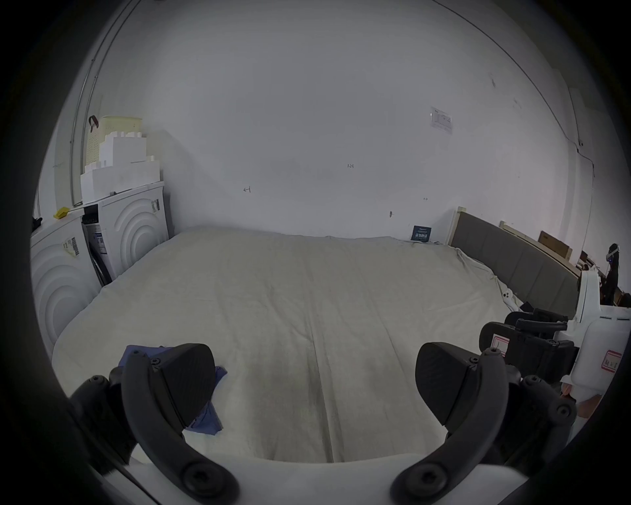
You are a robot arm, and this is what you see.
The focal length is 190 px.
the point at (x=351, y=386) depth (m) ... 0.341
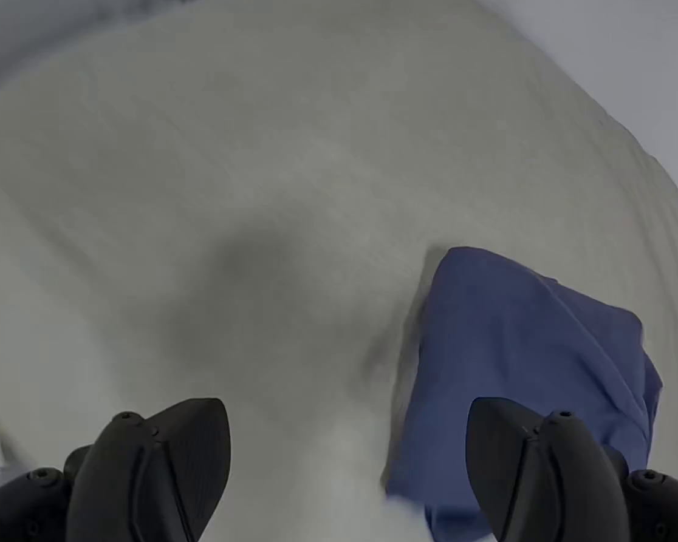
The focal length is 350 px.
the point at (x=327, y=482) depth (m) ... 0.165
